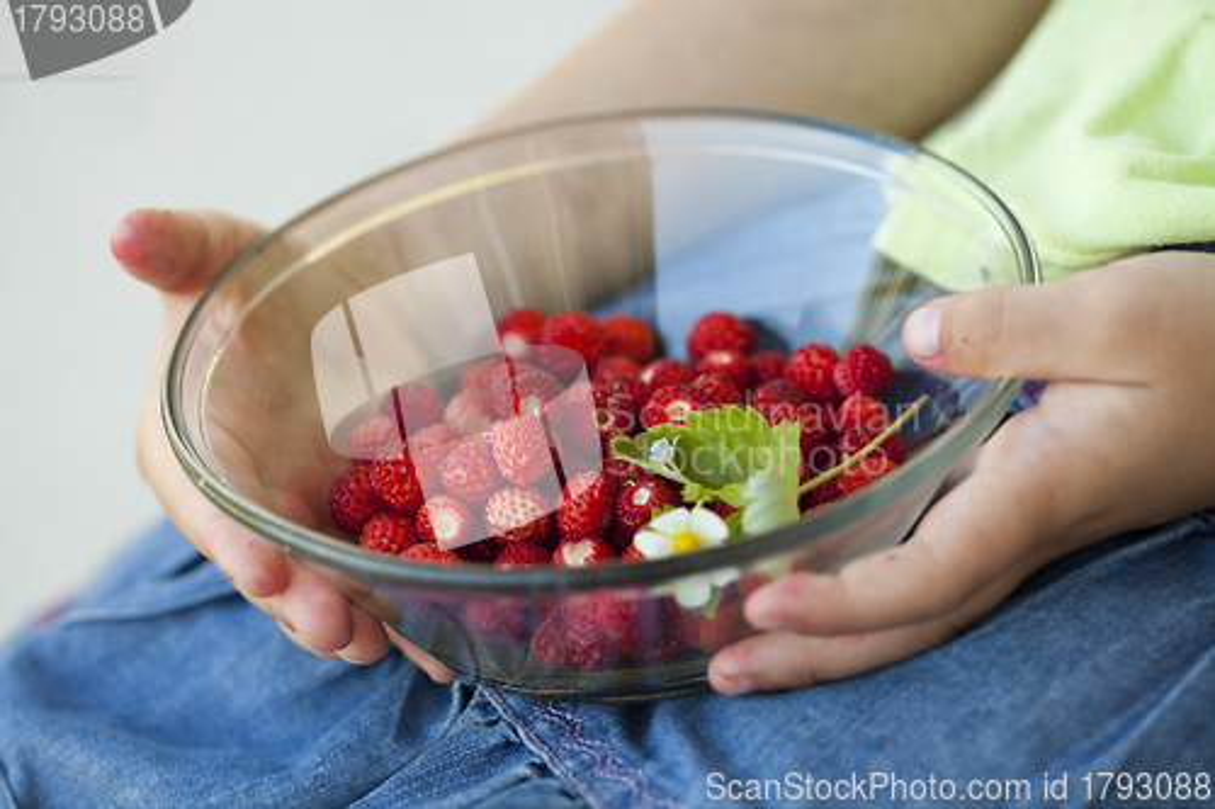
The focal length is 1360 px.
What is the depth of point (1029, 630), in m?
0.23
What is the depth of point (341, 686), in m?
0.28
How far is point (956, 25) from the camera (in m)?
0.34
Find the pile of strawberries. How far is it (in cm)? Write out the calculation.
Location: (564, 431)
Endpoints: (331, 494), (890, 372)
Span in pixels = √((890 − 331)² + (494 − 372)²) = 572 px
Actual span ≈ 10.7 cm
Distance from the camera = focal length × actual span / span in pixels = 1360 × 10.7 / 572 = 25.4 cm
